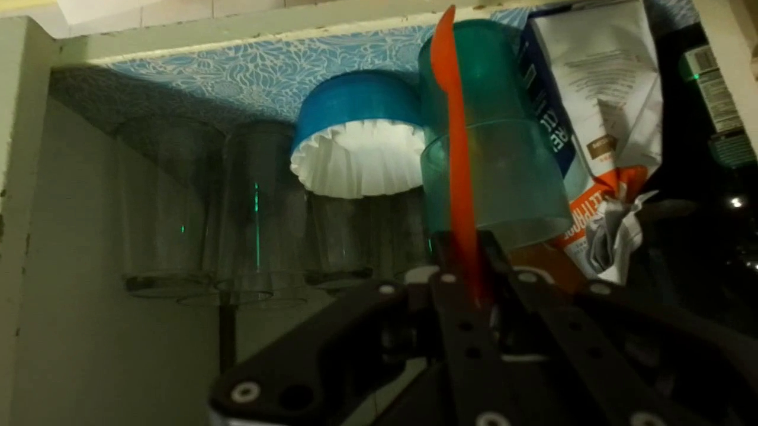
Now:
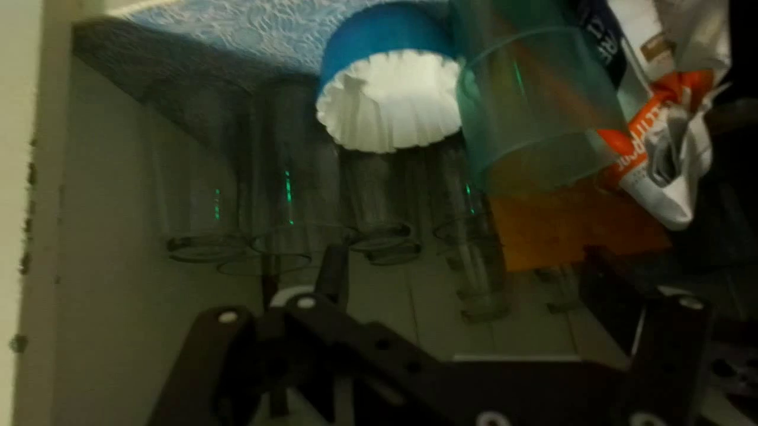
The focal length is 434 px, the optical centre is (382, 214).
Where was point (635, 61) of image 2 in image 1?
[581, 154]
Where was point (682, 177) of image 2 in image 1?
[614, 266]
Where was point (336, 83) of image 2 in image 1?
[312, 142]
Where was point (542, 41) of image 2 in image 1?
[502, 132]
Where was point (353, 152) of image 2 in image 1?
[322, 196]
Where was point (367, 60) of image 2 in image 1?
[343, 126]
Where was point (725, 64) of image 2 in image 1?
[656, 161]
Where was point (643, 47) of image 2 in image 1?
[589, 145]
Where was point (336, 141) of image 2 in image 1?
[307, 187]
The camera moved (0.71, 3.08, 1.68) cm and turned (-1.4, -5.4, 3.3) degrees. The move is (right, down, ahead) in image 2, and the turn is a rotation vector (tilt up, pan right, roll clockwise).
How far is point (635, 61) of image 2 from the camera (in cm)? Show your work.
Match in image 1: (581, 154)
Lens distortion: small
With the camera's turn undone = (581, 154) rotated by (1.4, 5.4, -3.3) degrees = (629, 127)
Disparity in y = 127 - 61 = 66 px
Pixels from centre = 127 - 214 = -87 px
Depth = (focal length · move down - pixels from centre · move ahead) / disparity = (434 · 3.08 - (-87) · 1.68) / 66 = (1336.72 - (-146.16)) / 66 = 1482.88 / 66 = 22.5 cm
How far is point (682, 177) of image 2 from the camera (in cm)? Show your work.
Match in image 1: (614, 266)
Lens distortion: small
With the camera's turn undone = (614, 266) rotated by (1.4, 5.4, -3.3) degrees = (671, 243)
Disparity in y = 243 - 177 = 66 px
Pixels from centre = 243 - 214 = 29 px
Depth = (focal length · move down - pixels from centre · move ahead) / disparity = (434 · 3.08 - 29 · 1.68) / 66 = (1336.72 - 48.72) / 66 = 1288 / 66 = 19.5 cm
